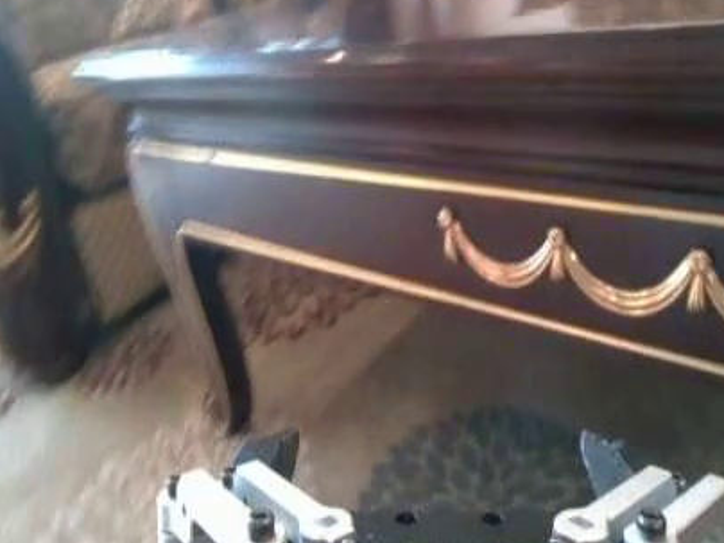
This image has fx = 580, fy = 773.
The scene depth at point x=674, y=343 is 44.3 cm.
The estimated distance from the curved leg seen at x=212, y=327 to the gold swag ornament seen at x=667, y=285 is 76.0 cm.
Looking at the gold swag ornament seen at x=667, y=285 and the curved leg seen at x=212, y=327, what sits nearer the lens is the gold swag ornament.
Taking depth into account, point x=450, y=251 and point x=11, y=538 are 87.4 cm apart.
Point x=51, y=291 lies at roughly 132.0 cm from the camera.
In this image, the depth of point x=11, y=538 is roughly 101.6 cm.
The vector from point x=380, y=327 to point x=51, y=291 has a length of 72.0 cm.
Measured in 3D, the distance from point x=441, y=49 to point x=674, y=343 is 25.7 cm.
